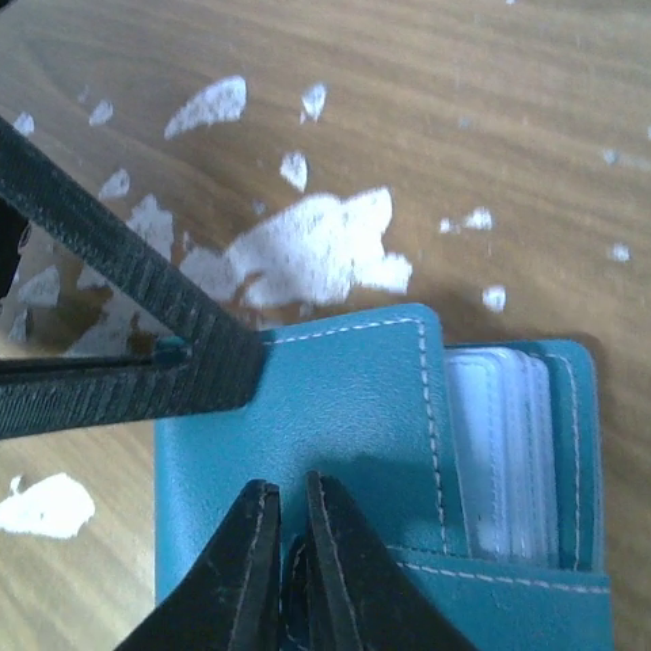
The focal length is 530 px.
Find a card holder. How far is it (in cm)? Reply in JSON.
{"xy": [353, 403], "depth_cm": 9.8}
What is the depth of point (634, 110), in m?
0.108
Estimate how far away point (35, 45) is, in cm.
18.3
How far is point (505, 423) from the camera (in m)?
0.090
